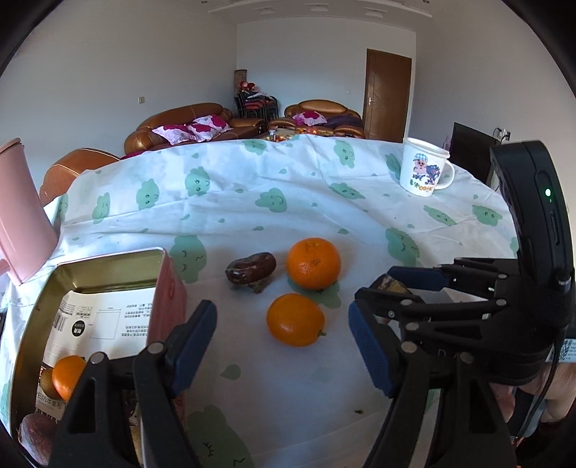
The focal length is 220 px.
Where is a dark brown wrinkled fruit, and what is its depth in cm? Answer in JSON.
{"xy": [252, 270], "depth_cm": 17.0}
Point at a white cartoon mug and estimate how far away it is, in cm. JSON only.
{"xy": [425, 173], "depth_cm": 32.2}
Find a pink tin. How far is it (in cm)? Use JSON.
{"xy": [167, 288], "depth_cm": 13.8}
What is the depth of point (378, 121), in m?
3.469
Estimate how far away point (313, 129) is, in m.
2.129
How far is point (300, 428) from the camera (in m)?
0.098
